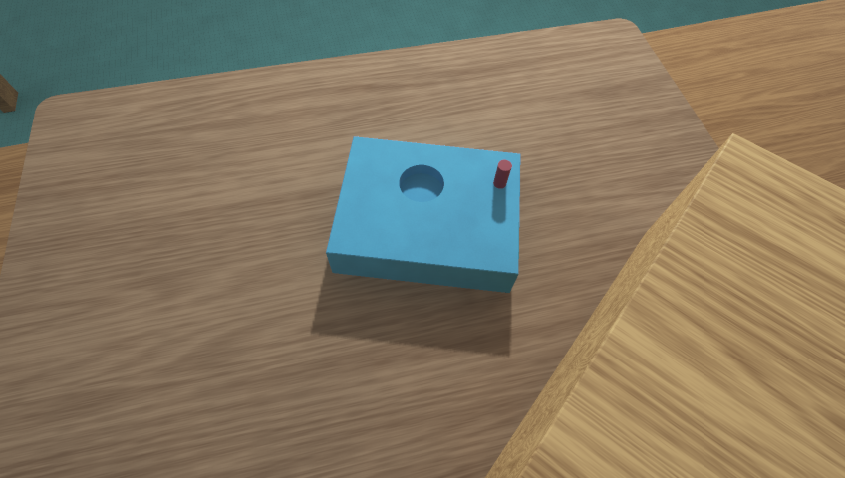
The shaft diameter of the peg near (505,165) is 0.9cm.
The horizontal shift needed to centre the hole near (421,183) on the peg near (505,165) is 5.6cm.
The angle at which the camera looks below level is 61°.
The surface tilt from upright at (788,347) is 90°.
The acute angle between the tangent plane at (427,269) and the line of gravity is 1°.
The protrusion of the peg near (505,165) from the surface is 2.1cm.
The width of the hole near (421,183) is 3.3cm.
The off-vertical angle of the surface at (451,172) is 90°.
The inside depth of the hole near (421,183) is 1.0cm.
